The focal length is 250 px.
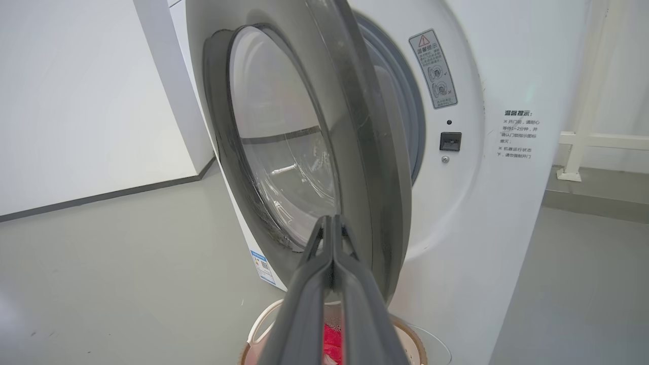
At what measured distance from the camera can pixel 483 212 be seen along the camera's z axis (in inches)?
11.68

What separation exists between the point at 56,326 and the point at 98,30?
4.831 ft

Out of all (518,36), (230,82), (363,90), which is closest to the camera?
(363,90)

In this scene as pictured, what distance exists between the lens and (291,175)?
19.42 inches

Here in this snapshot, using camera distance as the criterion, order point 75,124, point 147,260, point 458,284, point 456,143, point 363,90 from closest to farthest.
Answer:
point 363,90
point 456,143
point 458,284
point 147,260
point 75,124

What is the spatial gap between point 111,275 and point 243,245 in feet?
1.770

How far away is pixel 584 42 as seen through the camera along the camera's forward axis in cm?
18.9

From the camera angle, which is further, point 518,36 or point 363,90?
point 518,36

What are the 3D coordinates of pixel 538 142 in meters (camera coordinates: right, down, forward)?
(0.210, -0.059, 0.236)

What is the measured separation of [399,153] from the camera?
0.480 ft

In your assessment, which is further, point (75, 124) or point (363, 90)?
point (75, 124)

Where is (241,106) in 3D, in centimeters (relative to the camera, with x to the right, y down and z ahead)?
(-15.4, -18.0, 46.0)

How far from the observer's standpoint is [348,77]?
13.2 centimetres

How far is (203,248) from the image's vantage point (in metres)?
1.056

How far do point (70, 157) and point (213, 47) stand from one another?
1809mm

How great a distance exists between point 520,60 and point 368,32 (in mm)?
167

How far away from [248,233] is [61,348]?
26.24 inches

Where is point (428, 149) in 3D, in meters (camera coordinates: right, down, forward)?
(0.135, -0.069, 0.321)

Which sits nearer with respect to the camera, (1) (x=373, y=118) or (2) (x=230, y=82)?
(1) (x=373, y=118)

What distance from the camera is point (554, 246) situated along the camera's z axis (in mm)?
769

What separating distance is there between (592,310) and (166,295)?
1228 mm

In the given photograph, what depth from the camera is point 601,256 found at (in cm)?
70.4

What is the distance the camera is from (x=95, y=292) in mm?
903
